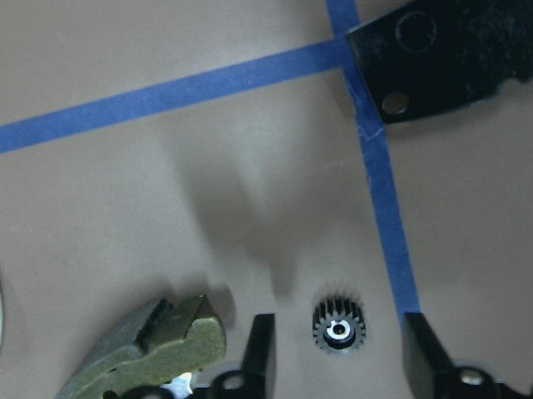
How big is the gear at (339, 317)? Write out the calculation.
True span ≈ 2.2 cm
Edge pixels: (339, 297), (339, 353)
Span in pixels = 353 − 297 = 56 px
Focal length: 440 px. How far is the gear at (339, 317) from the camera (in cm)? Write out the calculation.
Depth = focal length × true span / span in pixels = 440 × 2.2 / 56 = 17.3 cm
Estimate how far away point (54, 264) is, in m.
0.180
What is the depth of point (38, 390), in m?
0.196
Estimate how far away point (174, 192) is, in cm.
17.1
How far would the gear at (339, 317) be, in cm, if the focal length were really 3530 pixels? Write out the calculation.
Depth = focal length × true span / span in pixels = 3530 × 2.2 / 56 = 138.7 cm
